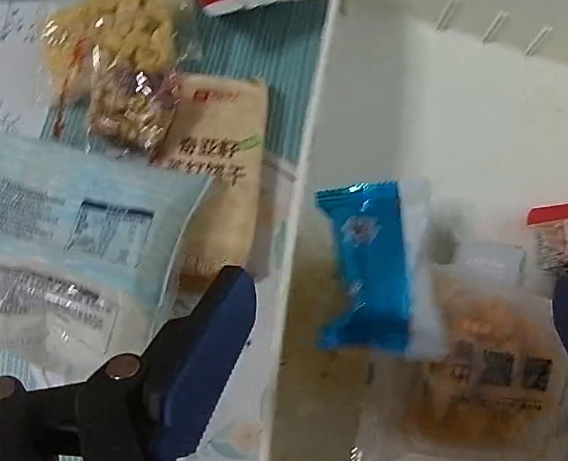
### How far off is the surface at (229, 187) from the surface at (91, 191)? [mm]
~75 mm

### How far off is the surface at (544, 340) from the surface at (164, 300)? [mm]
~179 mm

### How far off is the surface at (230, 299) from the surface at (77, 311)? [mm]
~125 mm

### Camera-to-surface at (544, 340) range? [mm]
~189 mm

